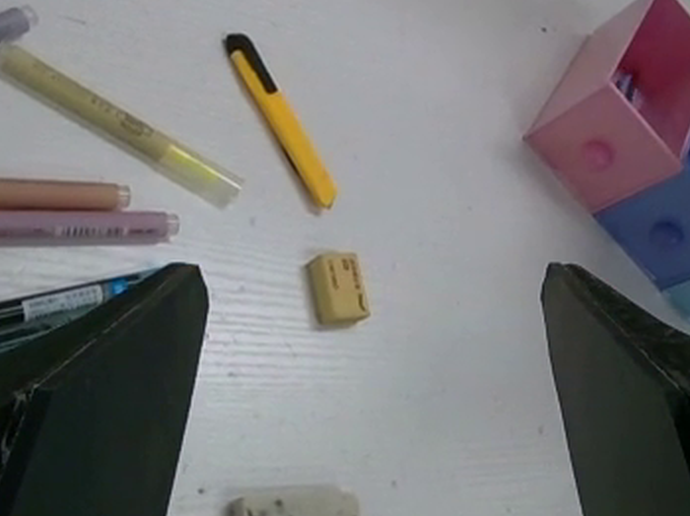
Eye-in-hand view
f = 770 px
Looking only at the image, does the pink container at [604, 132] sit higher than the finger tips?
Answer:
yes
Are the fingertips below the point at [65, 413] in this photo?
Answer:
no
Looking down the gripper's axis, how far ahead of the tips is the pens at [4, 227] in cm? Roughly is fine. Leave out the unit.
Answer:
9
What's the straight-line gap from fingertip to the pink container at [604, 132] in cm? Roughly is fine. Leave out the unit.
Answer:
37
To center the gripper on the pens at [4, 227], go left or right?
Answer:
left
